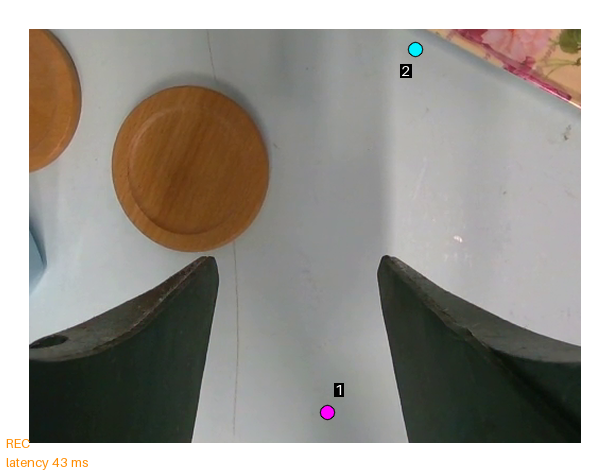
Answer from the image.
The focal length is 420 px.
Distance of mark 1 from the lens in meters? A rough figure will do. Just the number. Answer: 0.24
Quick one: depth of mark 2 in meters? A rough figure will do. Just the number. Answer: 0.20
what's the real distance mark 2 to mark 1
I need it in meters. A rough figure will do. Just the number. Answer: 0.20
